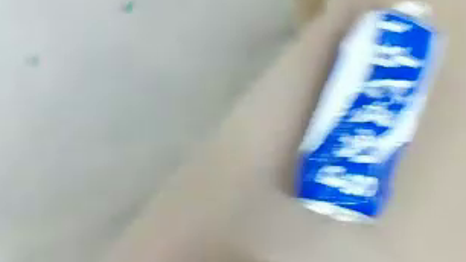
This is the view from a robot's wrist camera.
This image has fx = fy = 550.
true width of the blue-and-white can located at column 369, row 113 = 6.0 cm
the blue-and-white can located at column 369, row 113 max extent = 14.1 cm
